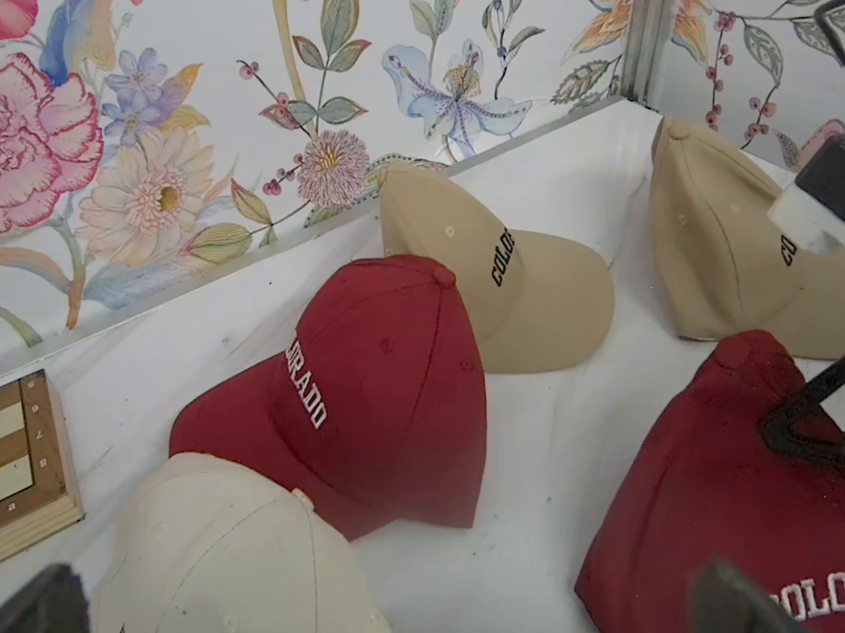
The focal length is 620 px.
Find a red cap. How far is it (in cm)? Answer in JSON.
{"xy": [353, 418], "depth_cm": 37.8}
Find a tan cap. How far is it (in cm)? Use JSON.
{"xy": [537, 284], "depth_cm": 52.9}
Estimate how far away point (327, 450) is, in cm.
38.7
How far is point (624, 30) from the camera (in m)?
0.844
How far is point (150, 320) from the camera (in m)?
0.553
